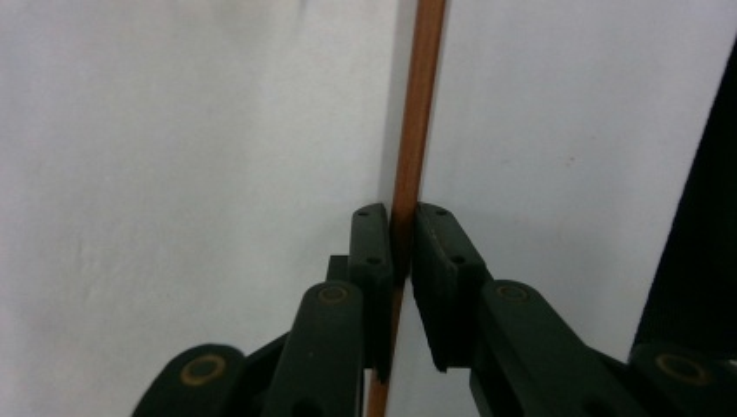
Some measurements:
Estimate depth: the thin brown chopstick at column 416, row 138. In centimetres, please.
10.4
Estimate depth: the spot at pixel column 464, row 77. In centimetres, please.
10.3
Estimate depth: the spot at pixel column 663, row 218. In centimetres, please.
11.0
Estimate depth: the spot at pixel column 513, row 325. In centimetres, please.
6.1
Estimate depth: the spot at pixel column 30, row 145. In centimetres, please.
10.5
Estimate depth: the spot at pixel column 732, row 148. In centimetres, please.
15.9
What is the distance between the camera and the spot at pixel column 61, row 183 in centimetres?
10.6
